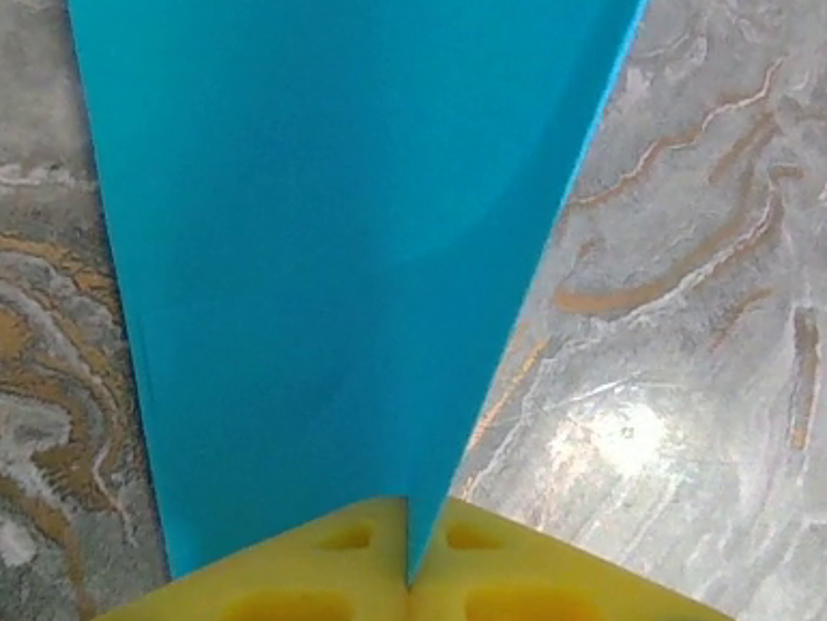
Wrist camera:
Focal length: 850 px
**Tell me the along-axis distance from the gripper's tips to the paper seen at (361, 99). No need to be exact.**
Around 0.04 m.

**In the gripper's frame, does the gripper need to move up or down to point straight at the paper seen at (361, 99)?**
Up.

